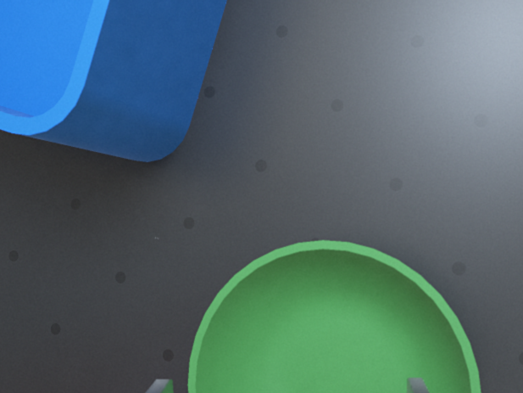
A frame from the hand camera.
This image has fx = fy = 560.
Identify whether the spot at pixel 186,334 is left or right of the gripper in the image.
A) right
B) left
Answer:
B)
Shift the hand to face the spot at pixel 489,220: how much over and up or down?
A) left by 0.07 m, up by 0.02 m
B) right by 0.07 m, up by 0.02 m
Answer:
B)
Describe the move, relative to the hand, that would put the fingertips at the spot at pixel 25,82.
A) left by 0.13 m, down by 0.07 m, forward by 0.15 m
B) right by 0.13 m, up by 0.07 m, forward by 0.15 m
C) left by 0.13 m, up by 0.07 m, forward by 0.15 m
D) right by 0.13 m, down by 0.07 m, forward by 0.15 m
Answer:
C)
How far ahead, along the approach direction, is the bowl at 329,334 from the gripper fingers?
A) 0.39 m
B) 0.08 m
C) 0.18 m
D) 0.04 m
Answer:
B)
